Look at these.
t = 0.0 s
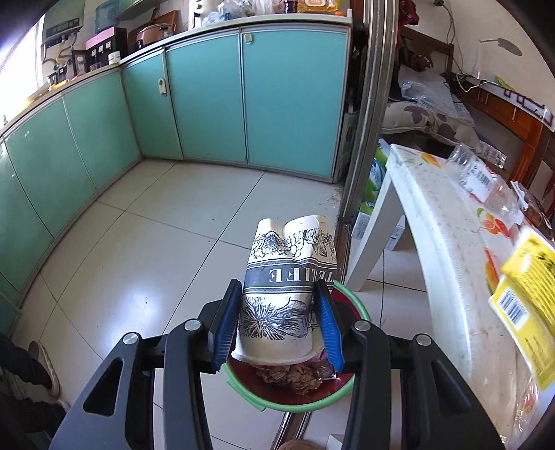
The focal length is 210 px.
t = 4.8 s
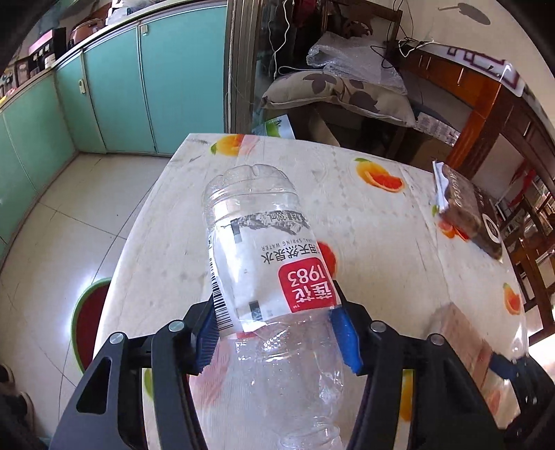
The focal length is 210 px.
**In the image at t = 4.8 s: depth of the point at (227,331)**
around 84 millimetres

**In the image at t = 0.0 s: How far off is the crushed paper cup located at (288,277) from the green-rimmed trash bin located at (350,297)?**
around 270 millimetres

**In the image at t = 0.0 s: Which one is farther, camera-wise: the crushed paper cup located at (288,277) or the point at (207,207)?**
the point at (207,207)

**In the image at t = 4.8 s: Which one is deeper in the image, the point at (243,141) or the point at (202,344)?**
the point at (243,141)

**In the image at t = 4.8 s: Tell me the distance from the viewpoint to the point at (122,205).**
around 729 millimetres

